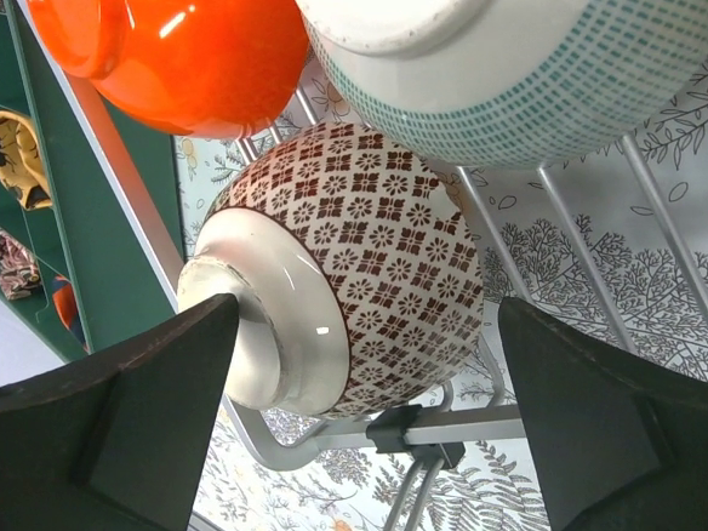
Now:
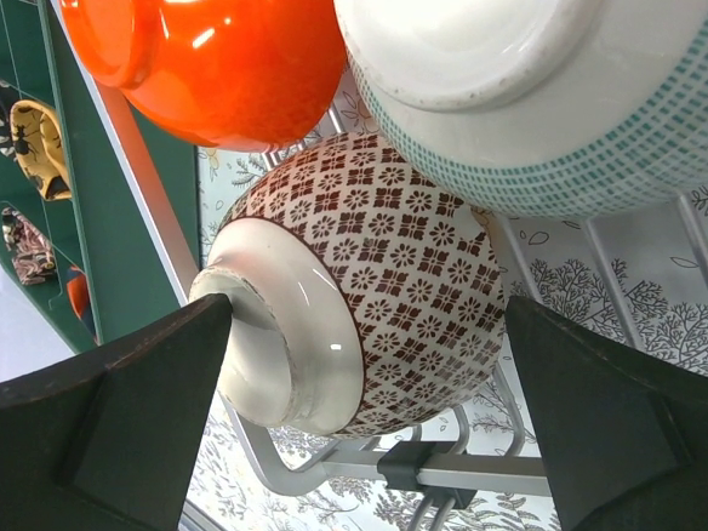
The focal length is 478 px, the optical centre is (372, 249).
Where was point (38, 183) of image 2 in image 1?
[17, 194]
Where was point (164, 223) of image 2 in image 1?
[143, 212]
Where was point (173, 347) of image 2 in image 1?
on the gripper
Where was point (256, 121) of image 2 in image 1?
[225, 103]
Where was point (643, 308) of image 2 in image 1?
[609, 259]
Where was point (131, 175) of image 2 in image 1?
[108, 166]
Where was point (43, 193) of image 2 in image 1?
[23, 203]
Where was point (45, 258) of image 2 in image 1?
[29, 272]
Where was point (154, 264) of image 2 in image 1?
[139, 267]
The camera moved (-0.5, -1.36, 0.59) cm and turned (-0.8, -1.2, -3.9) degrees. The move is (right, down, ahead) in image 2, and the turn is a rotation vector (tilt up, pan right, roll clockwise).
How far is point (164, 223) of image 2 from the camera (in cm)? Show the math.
Same point in image 1: (143, 212)
Lens distortion: small
Corrected for the turn = (143, 212) rotated by (0.8, 1.2, 3.9) degrees = (158, 191)
Disparity in y = 191 - 223 = -32 px
Pixels from centre = 191 - 249 = -58 px
Depth = (focal length * move down - pixels from centre * move ahead) / disparity = (478 * (-1.36) - (-58) * 0.59) / (-32) = (-650.08 - (-34.22)) / (-32) = -615.86 / (-32) = 19.2 cm
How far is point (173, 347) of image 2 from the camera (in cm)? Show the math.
Same point in image 1: it moves with the camera, so can't triangulate
Estimated depth ≈ 11.0 cm
